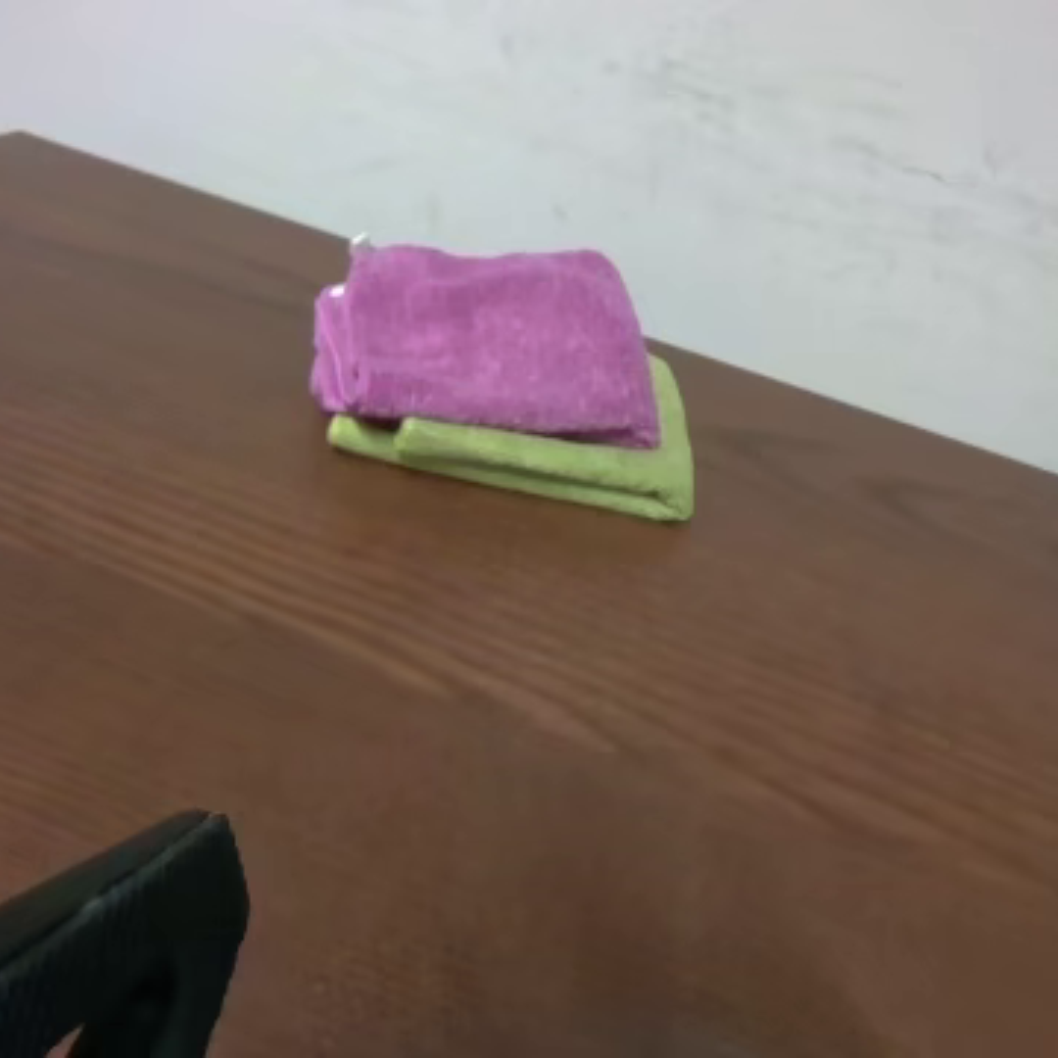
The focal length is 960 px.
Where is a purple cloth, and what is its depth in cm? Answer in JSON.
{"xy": [462, 339], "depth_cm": 44.0}
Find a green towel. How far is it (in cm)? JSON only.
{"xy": [624, 480], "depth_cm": 44.1}
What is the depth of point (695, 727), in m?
0.35
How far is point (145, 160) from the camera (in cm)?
67.8
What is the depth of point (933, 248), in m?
0.60
